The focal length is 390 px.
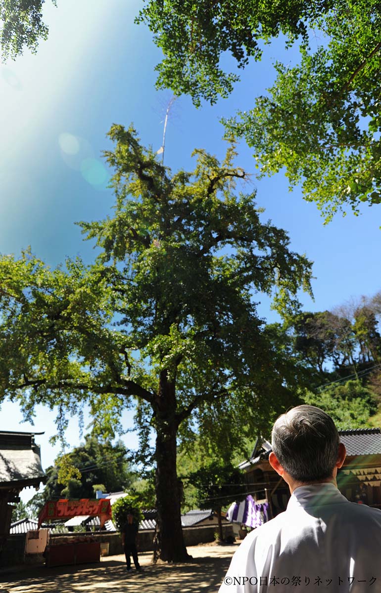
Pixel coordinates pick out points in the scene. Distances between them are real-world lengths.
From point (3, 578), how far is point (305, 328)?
143 ft

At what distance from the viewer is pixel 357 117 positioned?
29.8 feet

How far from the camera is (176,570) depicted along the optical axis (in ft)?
40.0

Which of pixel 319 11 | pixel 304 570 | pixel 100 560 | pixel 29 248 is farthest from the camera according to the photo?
pixel 100 560

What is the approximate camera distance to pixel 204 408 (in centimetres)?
1576

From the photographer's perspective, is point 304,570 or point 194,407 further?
point 194,407

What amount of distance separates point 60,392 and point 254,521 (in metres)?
10.3

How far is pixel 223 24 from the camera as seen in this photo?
931 cm

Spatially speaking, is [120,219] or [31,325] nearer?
[31,325]

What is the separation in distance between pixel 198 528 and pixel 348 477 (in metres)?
15.6

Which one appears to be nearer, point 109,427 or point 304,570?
point 304,570

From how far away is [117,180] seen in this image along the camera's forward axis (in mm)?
17891

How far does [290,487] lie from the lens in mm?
1585

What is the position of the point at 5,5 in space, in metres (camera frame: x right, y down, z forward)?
(-4.28, -6.74, 9.08)

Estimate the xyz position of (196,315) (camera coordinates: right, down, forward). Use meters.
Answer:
(0.20, 0.67, 14.10)

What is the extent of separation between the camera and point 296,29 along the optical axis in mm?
9195

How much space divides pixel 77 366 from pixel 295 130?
11.9 m

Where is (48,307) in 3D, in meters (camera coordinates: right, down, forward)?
(-4.78, 0.38, 13.21)

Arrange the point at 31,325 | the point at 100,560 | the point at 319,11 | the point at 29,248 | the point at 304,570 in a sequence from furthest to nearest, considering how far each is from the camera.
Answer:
1. the point at 100,560
2. the point at 29,248
3. the point at 31,325
4. the point at 319,11
5. the point at 304,570

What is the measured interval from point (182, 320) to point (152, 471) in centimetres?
610

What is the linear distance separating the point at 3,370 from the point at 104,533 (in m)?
16.4

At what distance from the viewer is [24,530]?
31.9 m

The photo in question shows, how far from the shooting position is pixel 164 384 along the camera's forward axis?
16.0 m
